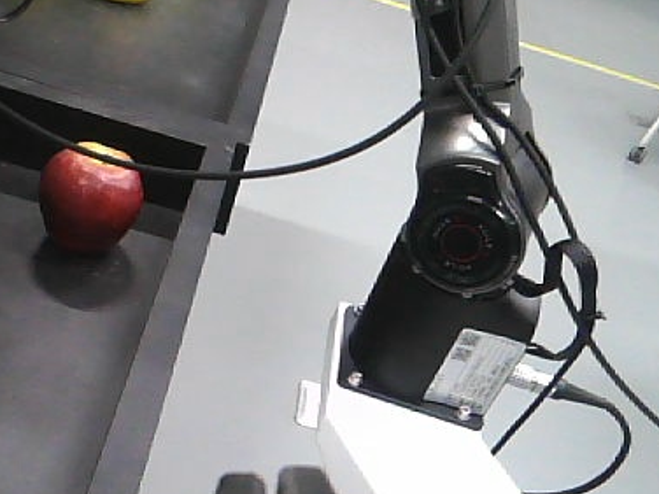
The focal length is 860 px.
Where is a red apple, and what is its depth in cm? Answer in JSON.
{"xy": [92, 198], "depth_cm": 63.8}
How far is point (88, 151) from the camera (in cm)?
62.7
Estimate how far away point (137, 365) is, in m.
0.511
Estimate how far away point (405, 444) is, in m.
0.490
